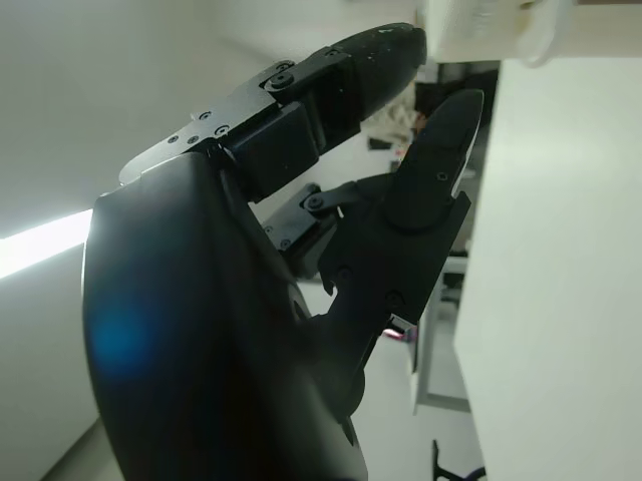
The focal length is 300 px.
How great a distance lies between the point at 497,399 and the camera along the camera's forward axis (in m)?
0.411

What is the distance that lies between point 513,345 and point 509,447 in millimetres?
128

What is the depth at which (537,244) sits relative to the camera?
315 mm

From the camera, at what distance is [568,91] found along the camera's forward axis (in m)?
0.265

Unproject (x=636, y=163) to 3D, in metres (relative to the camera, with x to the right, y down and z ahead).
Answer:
(0.211, -0.045, 0.188)

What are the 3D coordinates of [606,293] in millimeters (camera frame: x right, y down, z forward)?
(215, 44, 213)

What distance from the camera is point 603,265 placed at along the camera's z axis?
217mm

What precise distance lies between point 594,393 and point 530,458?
0.150 meters

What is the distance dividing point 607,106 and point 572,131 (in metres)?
0.045

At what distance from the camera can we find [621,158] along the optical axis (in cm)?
20.0

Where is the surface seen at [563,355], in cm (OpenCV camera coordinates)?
(22.6, 11.1, 26.4)

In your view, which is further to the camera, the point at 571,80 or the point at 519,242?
the point at 519,242

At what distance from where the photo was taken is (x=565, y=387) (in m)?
0.259

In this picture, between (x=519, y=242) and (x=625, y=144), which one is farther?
(x=519, y=242)

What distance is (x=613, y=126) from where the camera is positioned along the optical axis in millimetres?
208

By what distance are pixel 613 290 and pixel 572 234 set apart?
0.211 feet

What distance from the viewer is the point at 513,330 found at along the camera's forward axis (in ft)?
1.205

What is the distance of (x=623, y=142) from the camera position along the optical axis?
7.82 inches

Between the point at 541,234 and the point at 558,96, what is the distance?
0.136 metres

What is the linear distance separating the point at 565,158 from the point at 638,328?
0.156 meters
